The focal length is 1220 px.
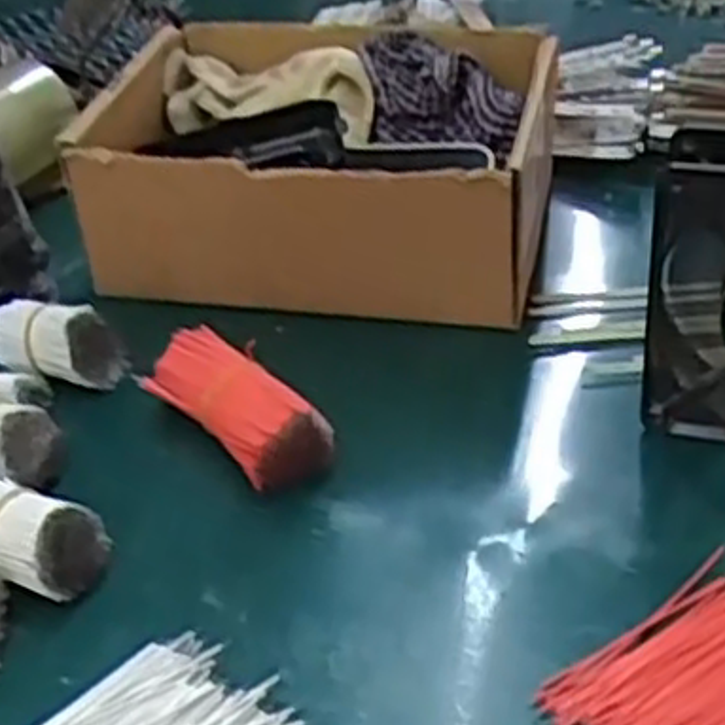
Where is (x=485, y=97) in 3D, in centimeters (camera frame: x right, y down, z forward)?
(6.2, -13.3, 60.7)

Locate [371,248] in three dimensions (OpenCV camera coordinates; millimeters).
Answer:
(4, -50, 536)

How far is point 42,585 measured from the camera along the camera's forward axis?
420 millimetres

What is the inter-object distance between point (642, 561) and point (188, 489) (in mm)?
174

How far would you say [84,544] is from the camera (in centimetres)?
42.9

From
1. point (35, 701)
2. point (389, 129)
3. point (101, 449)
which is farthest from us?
point (389, 129)

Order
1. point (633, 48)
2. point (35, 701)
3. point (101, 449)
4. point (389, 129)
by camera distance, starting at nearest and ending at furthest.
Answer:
point (35, 701), point (101, 449), point (389, 129), point (633, 48)

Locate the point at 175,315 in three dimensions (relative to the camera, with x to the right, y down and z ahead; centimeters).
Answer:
(-9.0, -2.3, 58.3)

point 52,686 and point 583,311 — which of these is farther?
point 583,311

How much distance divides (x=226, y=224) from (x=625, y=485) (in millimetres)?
207

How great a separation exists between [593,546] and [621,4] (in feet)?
2.102

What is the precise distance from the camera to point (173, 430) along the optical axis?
1.660ft

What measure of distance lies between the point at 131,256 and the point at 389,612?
0.765ft

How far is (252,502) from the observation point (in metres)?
0.468

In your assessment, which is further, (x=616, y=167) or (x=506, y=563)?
(x=616, y=167)

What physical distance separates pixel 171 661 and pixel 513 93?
0.351 meters

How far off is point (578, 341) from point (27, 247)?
0.870 ft

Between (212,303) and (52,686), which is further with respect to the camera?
(212,303)

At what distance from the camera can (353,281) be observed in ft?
1.809

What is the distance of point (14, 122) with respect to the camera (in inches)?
26.21

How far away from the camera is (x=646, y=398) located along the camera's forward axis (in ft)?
1.593

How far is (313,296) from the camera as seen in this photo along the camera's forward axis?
0.563 meters

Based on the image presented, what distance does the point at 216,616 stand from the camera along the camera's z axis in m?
0.420
